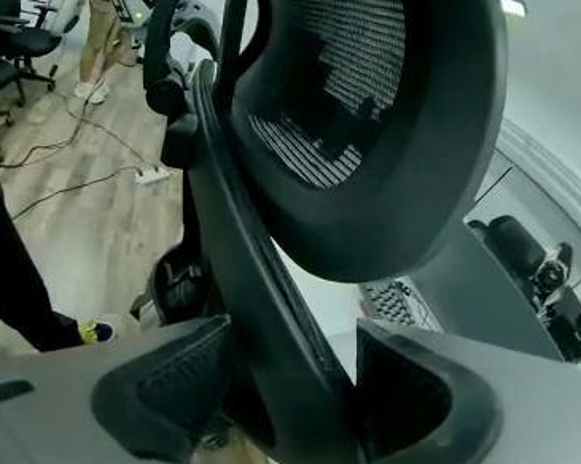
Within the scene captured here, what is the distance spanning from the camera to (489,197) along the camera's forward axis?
117.87 inches

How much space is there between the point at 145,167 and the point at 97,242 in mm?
683

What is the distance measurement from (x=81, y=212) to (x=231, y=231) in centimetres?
136.5

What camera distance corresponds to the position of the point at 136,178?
1340 mm

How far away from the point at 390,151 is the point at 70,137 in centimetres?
197.6

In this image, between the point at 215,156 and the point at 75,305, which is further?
the point at 75,305

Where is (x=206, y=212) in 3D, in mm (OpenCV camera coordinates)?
(-46, -10, 127)

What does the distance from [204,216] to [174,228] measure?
1305 mm

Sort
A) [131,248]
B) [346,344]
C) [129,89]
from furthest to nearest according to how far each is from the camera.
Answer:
[129,89] → [131,248] → [346,344]

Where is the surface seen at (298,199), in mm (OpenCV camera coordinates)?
(4, -17, 124)

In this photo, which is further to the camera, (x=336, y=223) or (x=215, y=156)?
(x=215, y=156)

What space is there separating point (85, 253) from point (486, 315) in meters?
1.535

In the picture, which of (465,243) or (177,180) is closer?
(465,243)

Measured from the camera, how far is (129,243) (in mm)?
1070

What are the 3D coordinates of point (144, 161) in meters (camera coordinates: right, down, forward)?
(-1.026, -0.472, 1.472)

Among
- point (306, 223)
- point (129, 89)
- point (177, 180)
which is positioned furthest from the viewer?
point (129, 89)

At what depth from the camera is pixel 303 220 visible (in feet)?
0.402

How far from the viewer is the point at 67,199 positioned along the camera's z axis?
984 mm

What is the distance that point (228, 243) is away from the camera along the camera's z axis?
116 mm

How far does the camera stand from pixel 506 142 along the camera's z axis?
2.539 m

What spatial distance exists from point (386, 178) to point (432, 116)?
3.3cm

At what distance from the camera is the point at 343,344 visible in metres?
0.447

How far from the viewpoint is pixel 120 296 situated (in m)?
0.904
